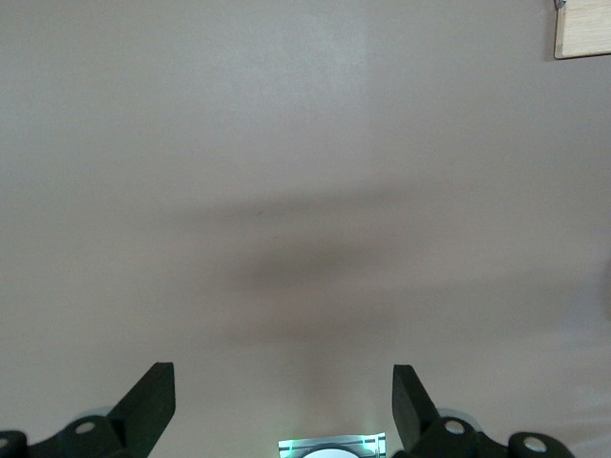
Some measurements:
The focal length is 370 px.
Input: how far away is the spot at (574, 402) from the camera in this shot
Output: 66 centimetres
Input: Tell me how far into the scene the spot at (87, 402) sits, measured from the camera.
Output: 64 centimetres
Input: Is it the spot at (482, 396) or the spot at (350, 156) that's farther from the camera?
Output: the spot at (482, 396)
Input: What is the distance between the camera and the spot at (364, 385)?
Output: 64 centimetres
